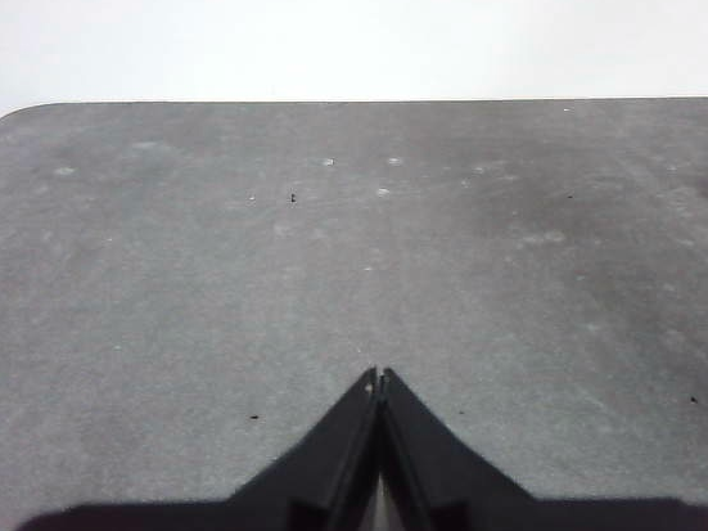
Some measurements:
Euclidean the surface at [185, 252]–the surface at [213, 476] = 197 mm
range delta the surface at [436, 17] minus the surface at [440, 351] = 351 mm
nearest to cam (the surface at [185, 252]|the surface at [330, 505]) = The surface at [330, 505]
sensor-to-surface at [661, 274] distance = 383 mm
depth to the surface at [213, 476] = 253 mm
